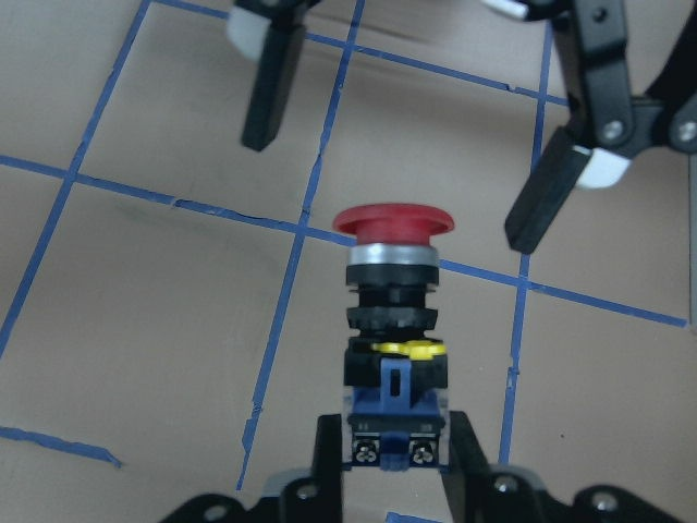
Taking depth into account, the spot at (167, 473) and the button near (394, 316) are 14.9 inches apart.
The distance between the lens and the button near (394, 316) is 5.8 inches.
Measured from the camera, the spot at (167, 473) is 17.3 inches away.
Of the spot at (431, 439) and the spot at (135, 317), the camera is farther from the spot at (135, 317).
